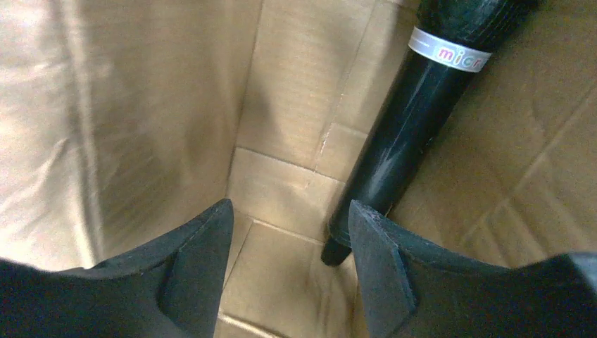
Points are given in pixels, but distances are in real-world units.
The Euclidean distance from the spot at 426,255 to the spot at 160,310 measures 3 inches.
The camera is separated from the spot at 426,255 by 3 inches.
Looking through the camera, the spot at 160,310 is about 3 inches away.
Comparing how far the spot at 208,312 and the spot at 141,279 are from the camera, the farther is the spot at 208,312.
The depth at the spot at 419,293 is 3 inches.
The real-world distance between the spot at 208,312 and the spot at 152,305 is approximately 2 inches.
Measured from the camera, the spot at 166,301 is 3 inches away.
